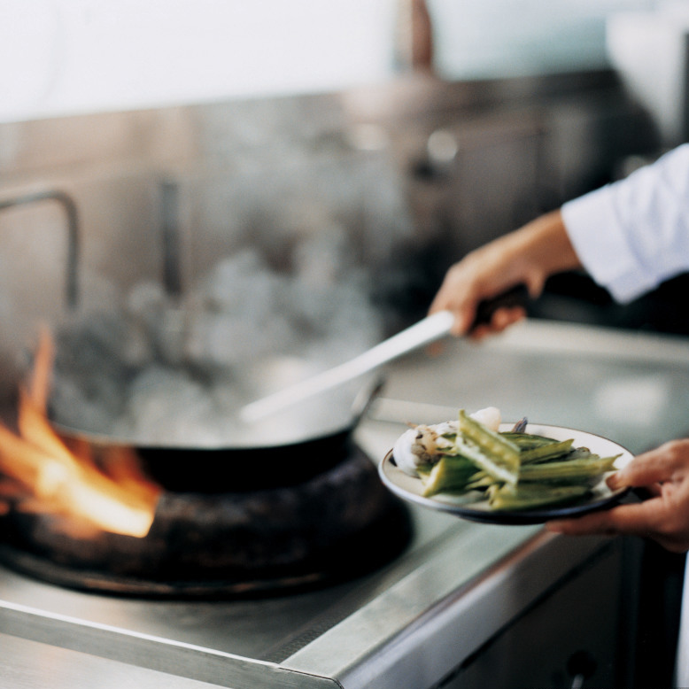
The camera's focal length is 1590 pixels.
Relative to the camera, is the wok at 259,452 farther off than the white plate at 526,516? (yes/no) Yes
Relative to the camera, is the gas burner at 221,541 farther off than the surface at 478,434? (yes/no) Yes
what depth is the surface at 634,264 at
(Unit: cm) 209 cm
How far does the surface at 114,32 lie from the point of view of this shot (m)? 2.35 m
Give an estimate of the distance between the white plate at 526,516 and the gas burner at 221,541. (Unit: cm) 39 cm
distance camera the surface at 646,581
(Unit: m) 2.11 m
